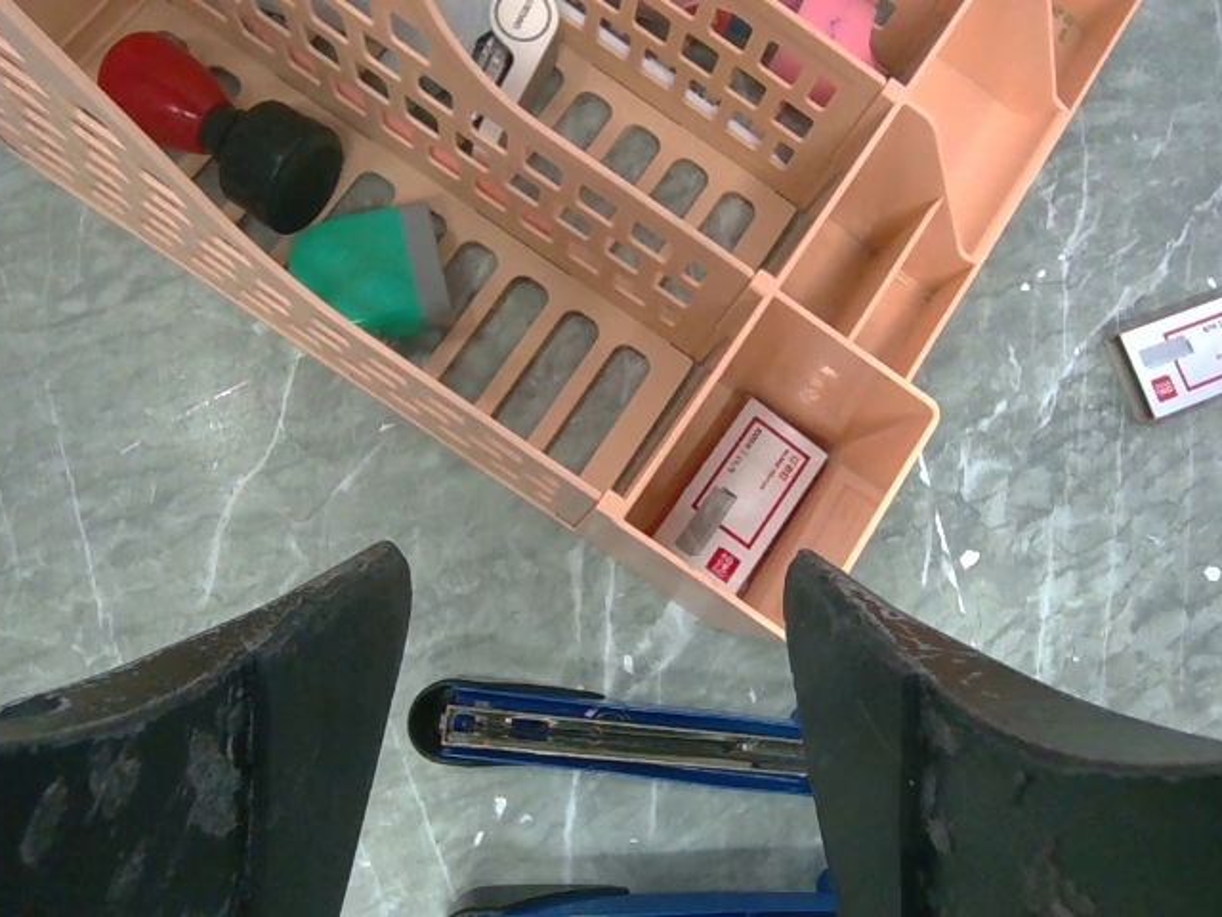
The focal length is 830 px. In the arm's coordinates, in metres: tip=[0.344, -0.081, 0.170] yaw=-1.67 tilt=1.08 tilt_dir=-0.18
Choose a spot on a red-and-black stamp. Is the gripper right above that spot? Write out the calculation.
Red-and-black stamp: at (212, 125)
Spot straight below the gripper: (546, 590)
Error right in the picture ≈ -0.121 m
Error up in the picture ≈ 0.153 m
Picture right, in the arm's axes = (cos(yaw), sin(yaw)) = (cos(-1.67), sin(-1.67)) = (-0.099, -0.995)
Picture up, in the arm's axes = (-sin(yaw), cos(yaw)) = (0.995, -0.099)
Move = error right × picture right + error up × picture up = -0.121 × (-0.099, -0.995) + 0.153 × (0.995, -0.099) = (0.164, 0.105) m
New position = tip + move = (0.344, -0.081) + (0.164, 0.105) = (0.508, 0.024) m
Length of the move = √(0.164² + 0.105²) = 0.195 m
Lined up (within 0.02 m)? 0.195 ≥ 0.02, so no
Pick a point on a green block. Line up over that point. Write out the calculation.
Green block: at (373, 270)
Spot straight below the gripper: (546, 590)
Error right in the picture ≈ -0.066 m
Error up in the picture ≈ 0.108 m
Picture right, in the arm's axes = (cos(yaw), sin(yaw)) = (cos(-1.67), sin(-1.67)) = (-0.099, -0.995)
Picture up, in the arm's axes = (-sin(yaw), cos(yaw)) = (0.995, -0.099)
Move = error right × picture right + error up × picture up = -0.066 × (-0.099, -0.995) + 0.108 × (0.995, -0.099) = (0.114, 0.055) m
New position = tip + move = (0.344, -0.081) + (0.114, 0.055) = (0.458, -0.026) m
Length of the move = √(0.114² + 0.055²) = 0.127 m
Lined up already (within 0.02 m)? 0.127 ≥ 0.02, so no
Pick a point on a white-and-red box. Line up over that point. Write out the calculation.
White-and-red box: at (743, 490)
Spot straight below the gripper: (546, 590)
Error right in the picture ≈ 0.071 m
Error up in the picture ≈ 0.037 m
Picture right, in the arm's axes = (cos(yaw), sin(yaw)) = (cos(-1.67), sin(-1.67)) = (-0.099, -0.995)
Picture up, in the arm's axes = (-sin(yaw), cos(yaw)) = (0.995, -0.099)
Move = error right × picture right + error up × picture up = 0.071 × (-0.099, -0.995) + 0.037 × (0.995, -0.099) = (0.030, -0.074) m
New position = tip + move = (0.344, -0.081) + (0.030, -0.074) = (0.374, -0.155) m
Length of the move = √(0.030² + (-0.074)²) = 0.080 m
Lined up already (within 0.02 m)? 0.080 ≥ 0.02, so no
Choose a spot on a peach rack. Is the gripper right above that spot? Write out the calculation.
Peach rack: at (890, 184)
Spot straight below the gripper: (546, 590)
Error right in the picture ≈ 0.114 m
Error up in the picture ≈ 0.143 m
Picture right, in the arm's axes = (cos(yaw), sin(yaw)) = (cos(-1.67), sin(-1.67)) = (-0.099, -0.995)
Picture up, in the arm's axes = (-sin(yaw), cos(yaw)) = (0.995, -0.099)
Move = error right × picture right + error up × picture up = 0.114 × (-0.099, -0.995) + 0.143 × (0.995, -0.099) = (0.131, -0.128) m
New position = tip + move = (0.344, -0.081) + (0.131, -0.128) = (0.475, -0.209) m
Length of the move = √(0.131² + (-0.128)²) = 0.183 m
Lined up (within 0.02 m)? 0.183 ≥ 0.02, so no
